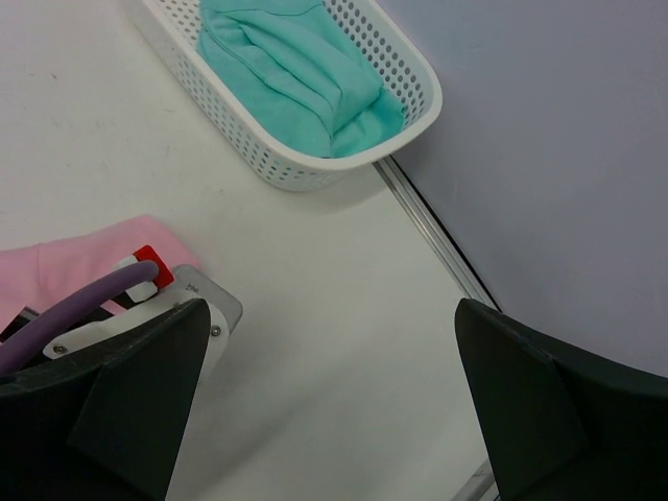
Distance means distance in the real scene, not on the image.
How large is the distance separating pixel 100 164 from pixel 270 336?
0.708 feet

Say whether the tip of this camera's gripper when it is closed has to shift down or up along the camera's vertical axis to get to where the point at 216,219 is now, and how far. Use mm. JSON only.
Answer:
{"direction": "up", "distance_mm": 46}

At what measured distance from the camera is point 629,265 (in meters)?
0.38

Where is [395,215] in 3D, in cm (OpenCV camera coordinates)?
(7.1, -3.7, 46.0)

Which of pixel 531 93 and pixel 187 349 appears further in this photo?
pixel 531 93

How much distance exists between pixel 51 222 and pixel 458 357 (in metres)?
0.39

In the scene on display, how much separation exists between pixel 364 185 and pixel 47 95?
0.32 metres

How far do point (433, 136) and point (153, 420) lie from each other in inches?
17.88

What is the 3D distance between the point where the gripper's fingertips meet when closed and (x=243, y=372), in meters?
0.22

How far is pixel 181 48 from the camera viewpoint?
340mm

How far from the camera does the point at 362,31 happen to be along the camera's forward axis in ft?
1.57

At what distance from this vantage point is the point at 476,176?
46.6 cm

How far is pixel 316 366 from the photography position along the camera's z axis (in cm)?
36.2

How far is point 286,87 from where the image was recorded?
42.7 cm

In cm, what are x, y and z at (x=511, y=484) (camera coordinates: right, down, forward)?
(4.4, 5.8, 10.0)

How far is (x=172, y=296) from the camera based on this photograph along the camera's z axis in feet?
0.61

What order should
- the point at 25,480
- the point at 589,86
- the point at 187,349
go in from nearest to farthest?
the point at 25,480, the point at 187,349, the point at 589,86

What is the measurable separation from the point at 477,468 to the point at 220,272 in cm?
29.7

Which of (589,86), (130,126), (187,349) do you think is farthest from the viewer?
(130,126)

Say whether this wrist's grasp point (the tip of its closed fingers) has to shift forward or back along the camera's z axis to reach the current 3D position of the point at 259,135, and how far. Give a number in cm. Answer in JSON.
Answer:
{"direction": "forward", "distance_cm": 18.2}

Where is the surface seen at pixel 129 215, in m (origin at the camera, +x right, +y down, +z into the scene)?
(-0.175, -0.029, 0.355)

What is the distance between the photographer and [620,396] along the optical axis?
0.201 feet

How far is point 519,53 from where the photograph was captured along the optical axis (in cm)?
37.3

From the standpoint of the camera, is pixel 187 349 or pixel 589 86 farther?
pixel 589 86

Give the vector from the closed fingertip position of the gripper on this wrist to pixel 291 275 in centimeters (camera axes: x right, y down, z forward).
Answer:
(-3.5, 0.6, 23.9)

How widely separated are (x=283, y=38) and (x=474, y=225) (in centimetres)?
30.9

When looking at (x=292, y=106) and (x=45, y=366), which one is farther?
(x=292, y=106)
